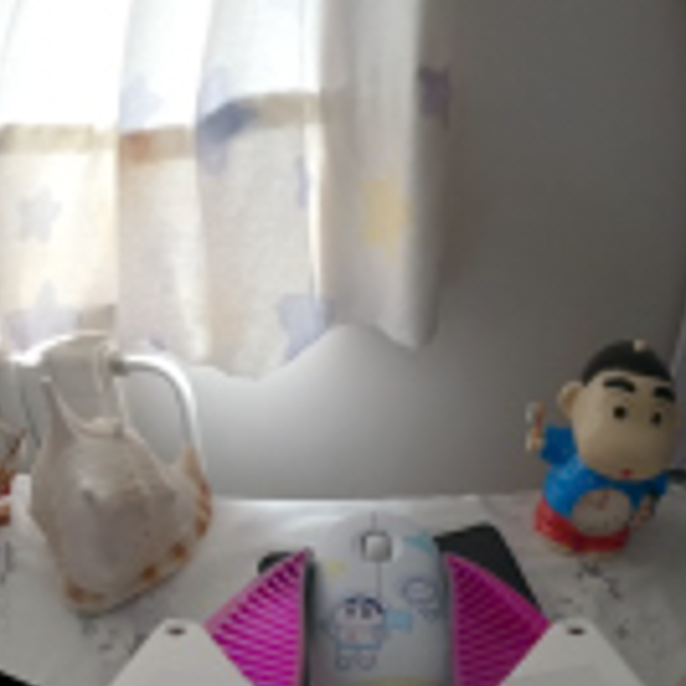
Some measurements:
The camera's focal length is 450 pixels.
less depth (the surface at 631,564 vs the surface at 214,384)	the surface at 631,564
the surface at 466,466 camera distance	30.0 in
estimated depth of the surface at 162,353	23.7 in
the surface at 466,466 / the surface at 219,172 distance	24.4 in
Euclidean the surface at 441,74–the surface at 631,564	23.5 in
